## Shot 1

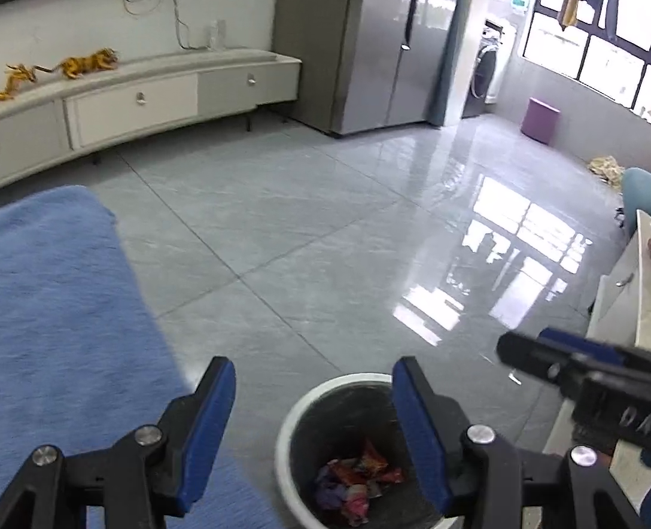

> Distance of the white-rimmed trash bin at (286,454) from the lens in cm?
38.7
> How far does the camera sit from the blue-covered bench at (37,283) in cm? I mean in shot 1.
25.2
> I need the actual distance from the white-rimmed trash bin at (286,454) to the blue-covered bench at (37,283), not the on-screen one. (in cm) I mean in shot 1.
32.3
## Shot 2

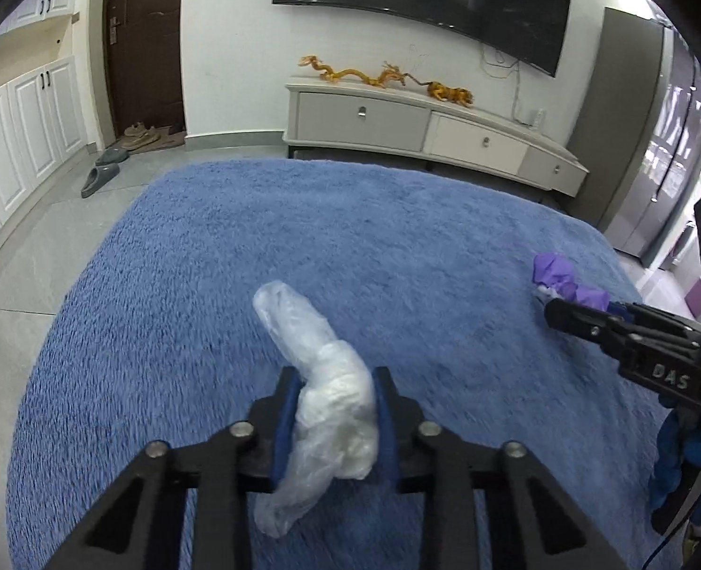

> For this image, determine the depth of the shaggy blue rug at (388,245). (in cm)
20.2
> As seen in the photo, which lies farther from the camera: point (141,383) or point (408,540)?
point (141,383)
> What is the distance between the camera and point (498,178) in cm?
155.9
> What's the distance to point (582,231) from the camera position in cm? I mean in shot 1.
162.5
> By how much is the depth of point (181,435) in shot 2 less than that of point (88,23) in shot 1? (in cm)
98.4
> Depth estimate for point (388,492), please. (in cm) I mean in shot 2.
9.8
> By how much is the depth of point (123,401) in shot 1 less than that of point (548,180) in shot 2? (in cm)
118.9
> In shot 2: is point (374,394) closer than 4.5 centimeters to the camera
nope
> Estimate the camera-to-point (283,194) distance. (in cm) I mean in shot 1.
134.9
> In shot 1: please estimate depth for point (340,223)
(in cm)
125.8
